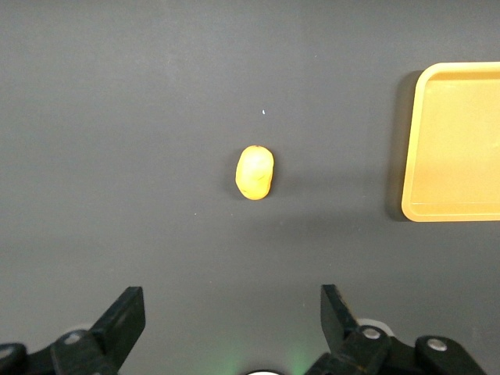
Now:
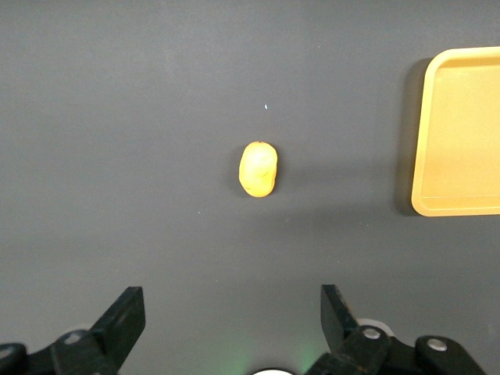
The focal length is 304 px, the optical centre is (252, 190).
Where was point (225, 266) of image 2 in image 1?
[219, 267]
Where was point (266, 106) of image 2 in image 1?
[263, 111]
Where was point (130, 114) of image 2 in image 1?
[130, 115]
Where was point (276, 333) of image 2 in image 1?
[269, 335]
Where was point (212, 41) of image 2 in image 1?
[213, 47]
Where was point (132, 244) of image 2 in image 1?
[127, 244]
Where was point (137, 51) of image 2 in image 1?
[139, 54]
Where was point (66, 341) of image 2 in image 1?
on the gripper
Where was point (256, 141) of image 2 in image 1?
[253, 145]
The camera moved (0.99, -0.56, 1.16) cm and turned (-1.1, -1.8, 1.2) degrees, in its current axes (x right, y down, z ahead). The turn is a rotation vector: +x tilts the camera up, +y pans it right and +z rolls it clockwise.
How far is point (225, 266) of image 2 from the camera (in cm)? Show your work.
Match in image 1: (219, 267)
Lens distortion: small
Without the rotation = (219, 267) rotated by (1.1, 1.8, -1.2) degrees = (230, 261)
Parallax in x = 230 − 225 = 5 px, too small to triangulate
Estimated depth ≈ 58.5 cm
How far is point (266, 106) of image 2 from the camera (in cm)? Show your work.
Match in image 1: (263, 111)
Lens distortion: small
Without the rotation = (263, 111) rotated by (1.1, 1.8, -1.2) degrees = (271, 104)
Parallax in x = 271 − 266 = 5 px, too small to triangulate
Estimated depth ≈ 49.7 cm
